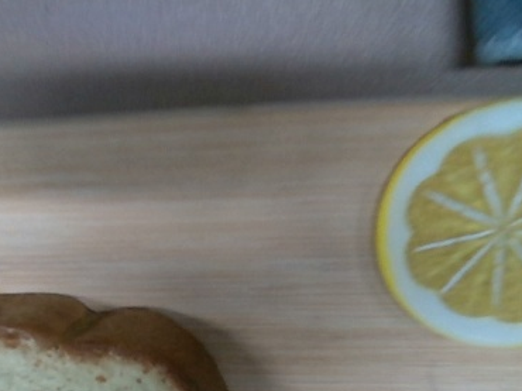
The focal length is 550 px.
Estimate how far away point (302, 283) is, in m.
0.137
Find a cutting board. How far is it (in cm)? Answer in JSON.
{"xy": [225, 218], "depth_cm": 13.5}
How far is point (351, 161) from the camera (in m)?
0.126
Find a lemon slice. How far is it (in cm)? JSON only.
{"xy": [512, 218], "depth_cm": 12.2}
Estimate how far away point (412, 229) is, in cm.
12.7
